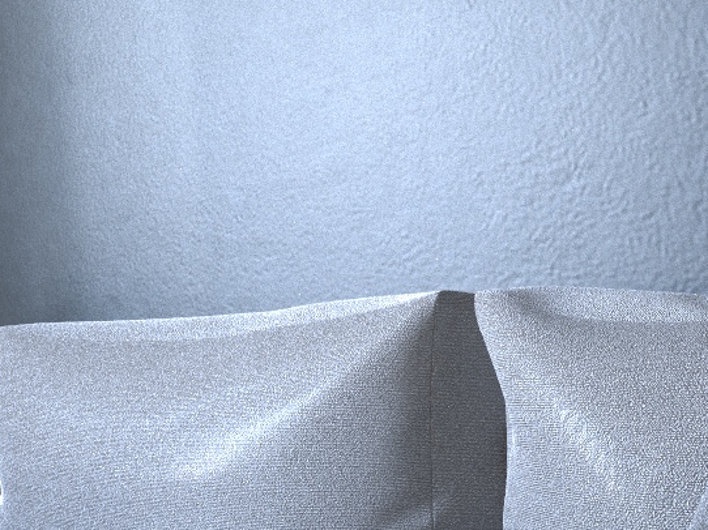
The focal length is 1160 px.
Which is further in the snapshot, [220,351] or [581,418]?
[220,351]

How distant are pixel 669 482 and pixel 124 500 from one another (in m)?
0.70

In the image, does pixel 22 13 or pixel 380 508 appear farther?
pixel 22 13

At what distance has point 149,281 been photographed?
76.7 inches

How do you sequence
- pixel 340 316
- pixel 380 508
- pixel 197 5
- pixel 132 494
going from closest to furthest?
pixel 380 508 < pixel 340 316 < pixel 132 494 < pixel 197 5

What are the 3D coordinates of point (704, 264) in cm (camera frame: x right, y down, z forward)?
(38, 0, 127)

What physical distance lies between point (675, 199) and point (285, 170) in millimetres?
626

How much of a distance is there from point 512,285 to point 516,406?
17.5 inches

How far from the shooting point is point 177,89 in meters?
1.87

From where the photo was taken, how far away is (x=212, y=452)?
4.14ft

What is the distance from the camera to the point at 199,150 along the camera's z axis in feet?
6.04

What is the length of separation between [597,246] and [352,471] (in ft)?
1.38

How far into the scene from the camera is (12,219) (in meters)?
2.23

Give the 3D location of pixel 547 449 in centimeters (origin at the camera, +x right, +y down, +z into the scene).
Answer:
(16, 15, 97)

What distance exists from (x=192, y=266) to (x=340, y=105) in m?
0.41

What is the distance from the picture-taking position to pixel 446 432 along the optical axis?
3.80 feet

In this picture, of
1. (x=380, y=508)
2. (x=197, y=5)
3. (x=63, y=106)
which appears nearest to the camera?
(x=380, y=508)

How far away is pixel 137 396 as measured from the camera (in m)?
1.40

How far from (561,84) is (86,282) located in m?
1.03

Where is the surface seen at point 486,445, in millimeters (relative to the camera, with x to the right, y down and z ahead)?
(133, 181, 1166)

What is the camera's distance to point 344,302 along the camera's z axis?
131 cm

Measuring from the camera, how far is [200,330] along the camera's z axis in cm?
144

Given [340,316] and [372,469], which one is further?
[340,316]
